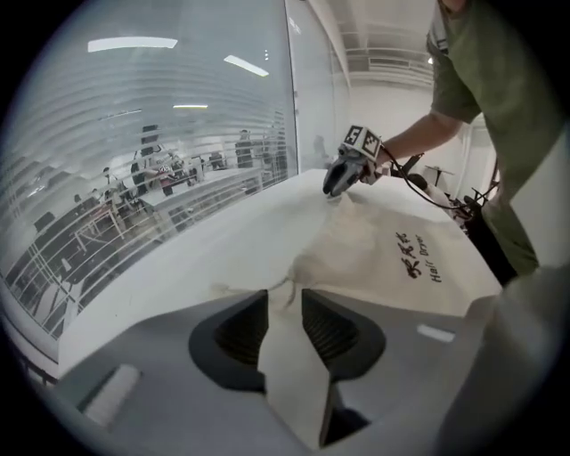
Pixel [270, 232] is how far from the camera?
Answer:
25 cm
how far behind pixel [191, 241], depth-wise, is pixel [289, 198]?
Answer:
17 cm
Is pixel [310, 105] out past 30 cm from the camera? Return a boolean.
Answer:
true
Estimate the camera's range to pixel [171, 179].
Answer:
22 cm
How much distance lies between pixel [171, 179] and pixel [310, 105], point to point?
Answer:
88 cm
